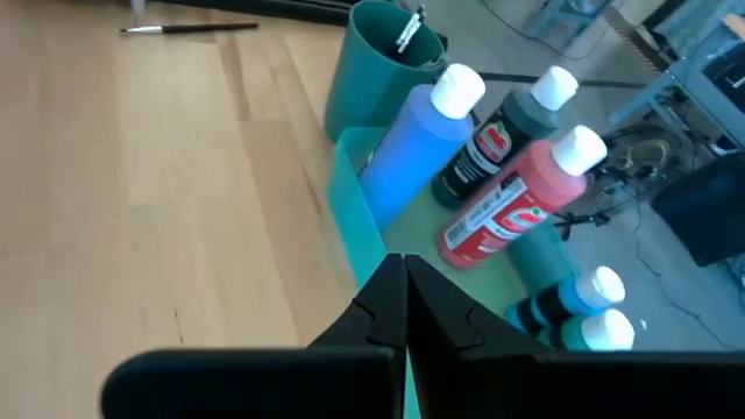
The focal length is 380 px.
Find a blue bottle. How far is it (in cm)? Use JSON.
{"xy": [427, 134], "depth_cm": 23.8}
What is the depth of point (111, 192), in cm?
27.4
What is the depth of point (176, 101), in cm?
33.7
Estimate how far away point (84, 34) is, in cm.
33.6
